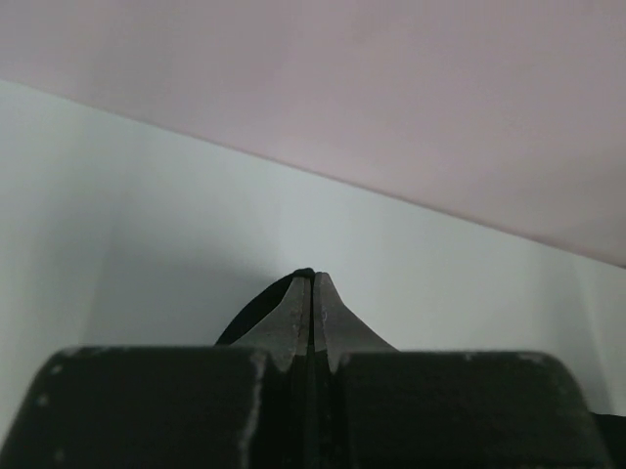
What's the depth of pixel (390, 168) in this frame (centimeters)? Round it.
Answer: ~34 centimeters
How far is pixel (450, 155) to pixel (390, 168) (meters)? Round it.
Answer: ~0.05 meters
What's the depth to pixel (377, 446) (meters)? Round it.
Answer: ~0.03 meters
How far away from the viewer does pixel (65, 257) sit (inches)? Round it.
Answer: ~10 inches
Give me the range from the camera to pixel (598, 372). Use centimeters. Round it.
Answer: ~44 centimeters
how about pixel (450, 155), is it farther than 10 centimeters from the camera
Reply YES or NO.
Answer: YES
